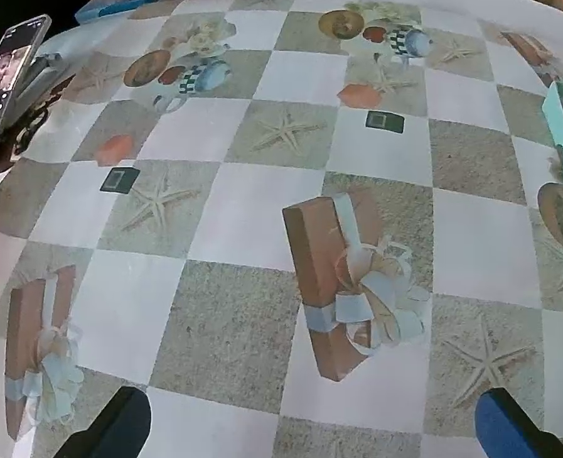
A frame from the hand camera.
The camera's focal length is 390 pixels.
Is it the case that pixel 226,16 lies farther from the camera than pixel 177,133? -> Yes
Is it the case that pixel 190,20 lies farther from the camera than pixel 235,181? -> Yes
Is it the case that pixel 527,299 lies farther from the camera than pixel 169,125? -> No
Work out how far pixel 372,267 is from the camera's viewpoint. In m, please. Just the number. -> 0.184
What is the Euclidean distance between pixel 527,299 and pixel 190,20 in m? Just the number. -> 0.371
